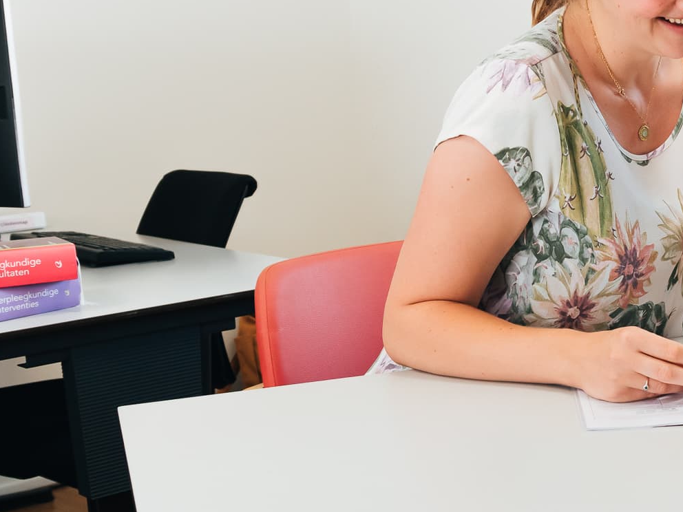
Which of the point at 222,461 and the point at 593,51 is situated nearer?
the point at 222,461

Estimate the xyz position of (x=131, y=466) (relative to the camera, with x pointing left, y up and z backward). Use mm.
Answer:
(190, -196, -1224)

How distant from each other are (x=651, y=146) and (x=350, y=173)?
9.72 ft

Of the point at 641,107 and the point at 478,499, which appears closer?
the point at 478,499

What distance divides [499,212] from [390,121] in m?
2.90

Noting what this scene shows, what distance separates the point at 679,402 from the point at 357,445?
1.06 feet

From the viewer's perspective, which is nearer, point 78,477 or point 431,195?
point 431,195

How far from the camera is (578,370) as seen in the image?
129cm

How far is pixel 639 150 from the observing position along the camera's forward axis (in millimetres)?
1549

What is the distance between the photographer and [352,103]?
4.46 meters

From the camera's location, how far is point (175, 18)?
4.07 m

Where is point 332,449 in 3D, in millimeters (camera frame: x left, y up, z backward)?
(6, -183, -1214)

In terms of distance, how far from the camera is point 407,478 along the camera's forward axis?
1.11 metres

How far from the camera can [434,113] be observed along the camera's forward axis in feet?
13.4

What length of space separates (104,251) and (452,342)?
1418mm

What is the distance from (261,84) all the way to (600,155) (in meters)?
2.85

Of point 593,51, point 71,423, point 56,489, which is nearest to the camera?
point 593,51

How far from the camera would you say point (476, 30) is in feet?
12.6

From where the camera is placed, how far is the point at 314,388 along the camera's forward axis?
57.0 inches

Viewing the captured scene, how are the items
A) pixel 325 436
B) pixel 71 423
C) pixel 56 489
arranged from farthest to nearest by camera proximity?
pixel 56 489 → pixel 71 423 → pixel 325 436

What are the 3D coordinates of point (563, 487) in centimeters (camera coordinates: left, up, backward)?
(-19, -19, -105)

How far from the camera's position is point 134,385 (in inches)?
86.5

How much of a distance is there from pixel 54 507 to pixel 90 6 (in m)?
1.47
